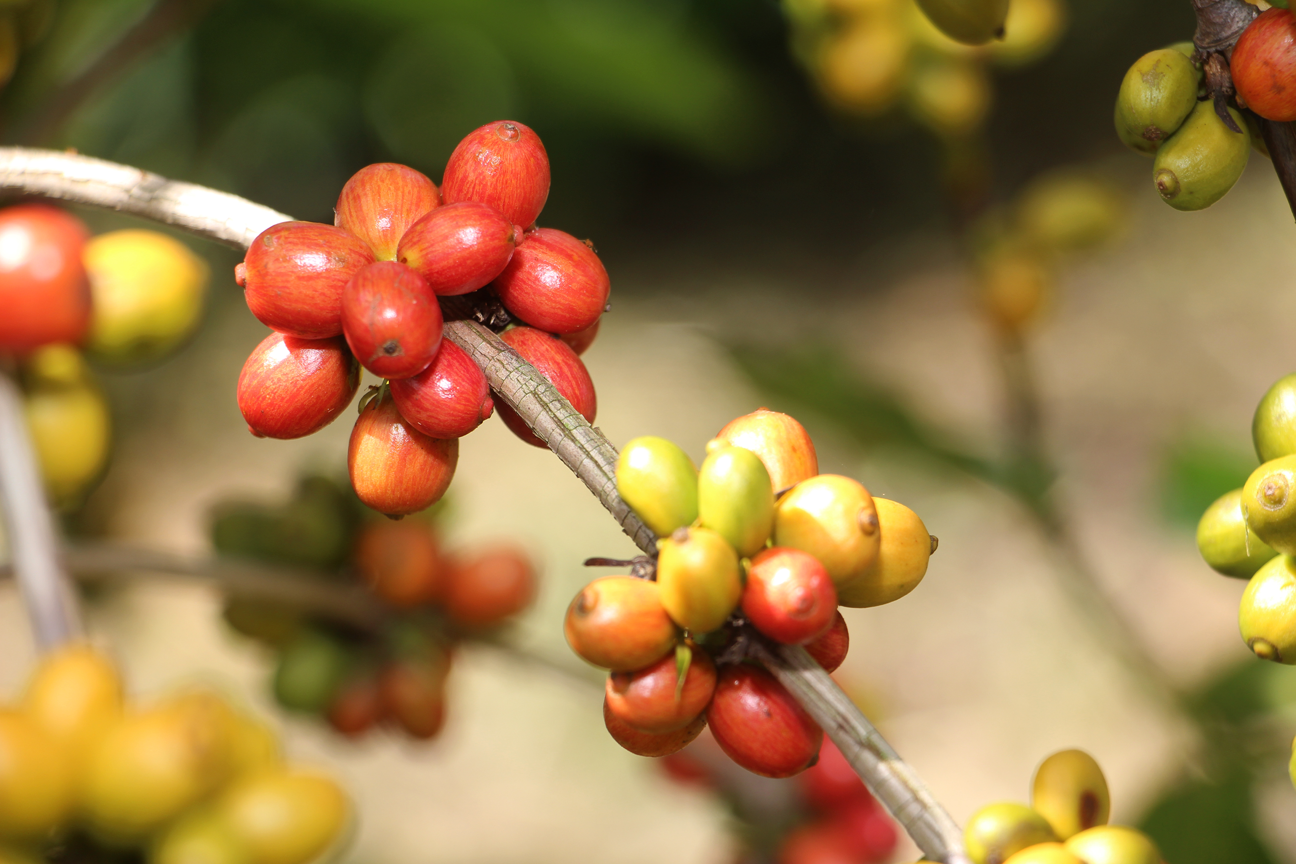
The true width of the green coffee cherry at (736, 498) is 0.8 cm.
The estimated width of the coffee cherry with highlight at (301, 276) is 1.4 cm.
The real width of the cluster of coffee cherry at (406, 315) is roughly 4.2 cm.
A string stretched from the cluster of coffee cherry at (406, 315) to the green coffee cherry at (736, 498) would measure 4.0 cm.
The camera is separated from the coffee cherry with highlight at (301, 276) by 16.7 cm.
